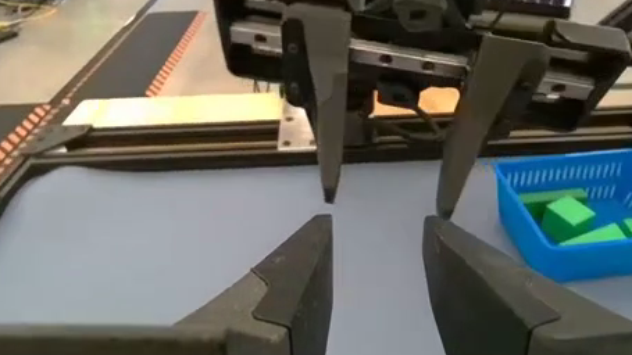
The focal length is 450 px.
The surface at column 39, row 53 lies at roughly 318 cm from the camera.
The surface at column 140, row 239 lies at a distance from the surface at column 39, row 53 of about 339 cm.
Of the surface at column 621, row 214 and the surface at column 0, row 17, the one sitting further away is the surface at column 0, row 17.
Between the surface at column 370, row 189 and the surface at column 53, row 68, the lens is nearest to the surface at column 370, row 189.
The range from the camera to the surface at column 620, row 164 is 42 cm.
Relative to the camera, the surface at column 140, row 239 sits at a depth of 44 cm.
